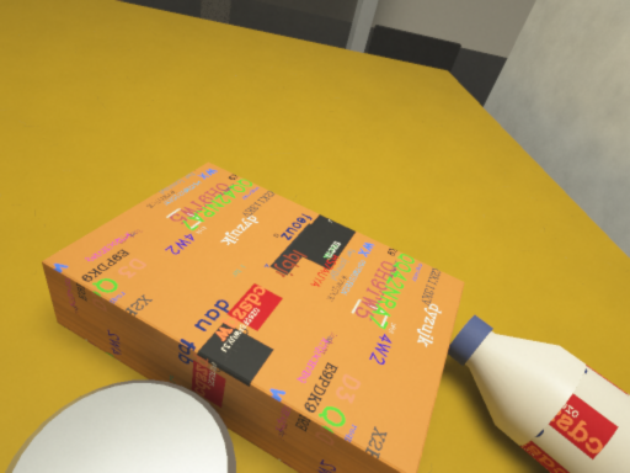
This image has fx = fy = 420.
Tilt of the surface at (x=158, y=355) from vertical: 0°
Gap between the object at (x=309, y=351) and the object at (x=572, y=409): 0.5 cm
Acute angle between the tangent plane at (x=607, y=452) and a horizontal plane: 52°
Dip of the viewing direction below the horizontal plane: 38°
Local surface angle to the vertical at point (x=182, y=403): 90°
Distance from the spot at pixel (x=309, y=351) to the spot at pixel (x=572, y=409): 13.5 cm
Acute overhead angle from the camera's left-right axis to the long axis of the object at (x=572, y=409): 44°
